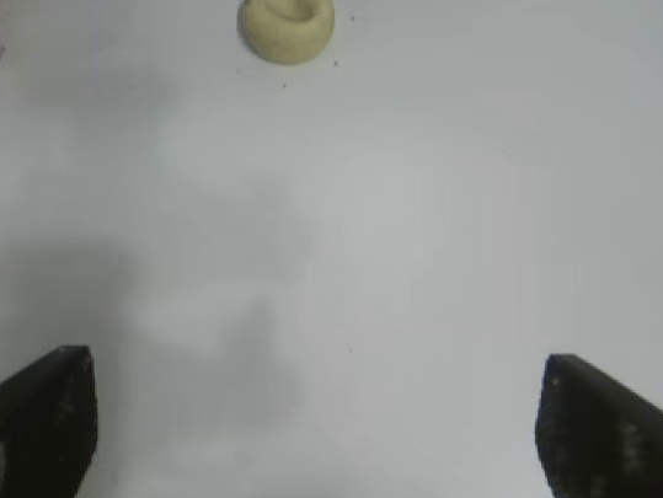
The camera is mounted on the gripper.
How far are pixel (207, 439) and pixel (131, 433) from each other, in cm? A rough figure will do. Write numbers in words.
Four centimetres.
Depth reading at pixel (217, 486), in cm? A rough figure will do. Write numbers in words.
Thirty-three centimetres.
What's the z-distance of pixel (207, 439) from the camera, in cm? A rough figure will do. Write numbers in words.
Thirty-four centimetres.
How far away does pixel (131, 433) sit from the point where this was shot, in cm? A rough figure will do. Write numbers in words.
Thirty-four centimetres.
